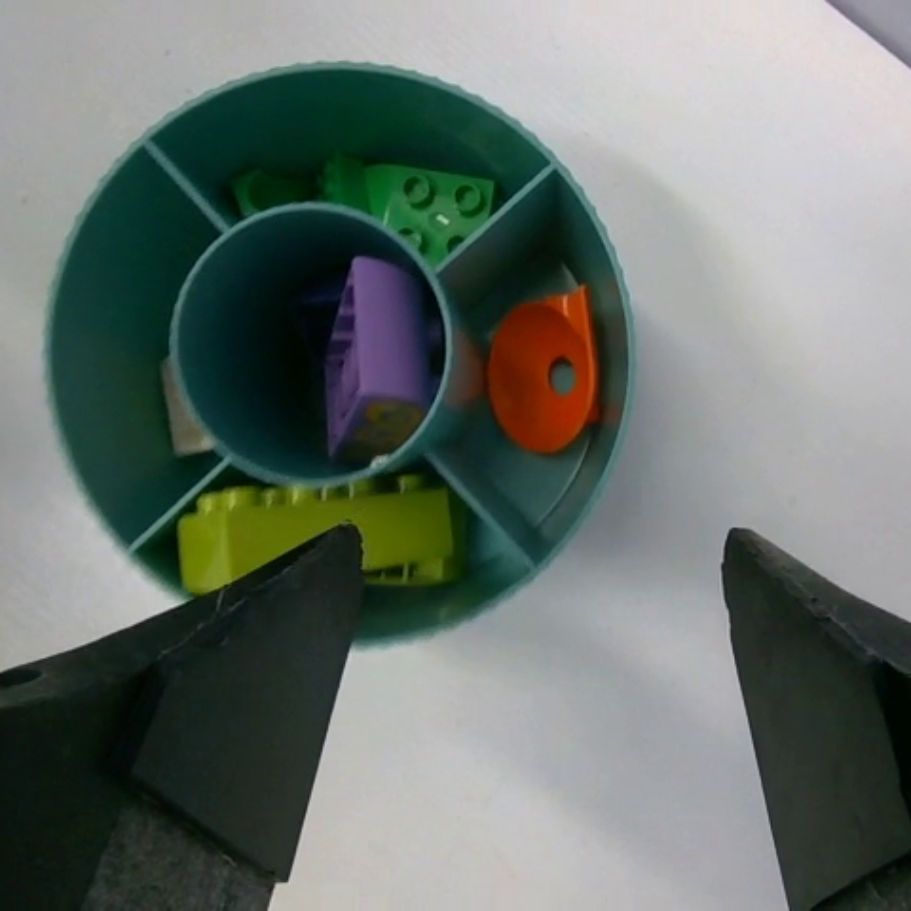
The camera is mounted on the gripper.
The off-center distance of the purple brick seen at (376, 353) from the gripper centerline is 3.5 cm to the left.
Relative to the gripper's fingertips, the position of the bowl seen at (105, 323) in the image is higher.
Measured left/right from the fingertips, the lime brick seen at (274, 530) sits 6.4 cm to the left.
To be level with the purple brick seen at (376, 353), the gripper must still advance 3.7 cm.
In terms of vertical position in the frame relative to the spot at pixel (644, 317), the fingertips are further down.
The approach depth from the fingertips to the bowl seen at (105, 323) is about 7.0 cm.
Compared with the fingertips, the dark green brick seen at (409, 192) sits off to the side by 4.4 cm to the left.
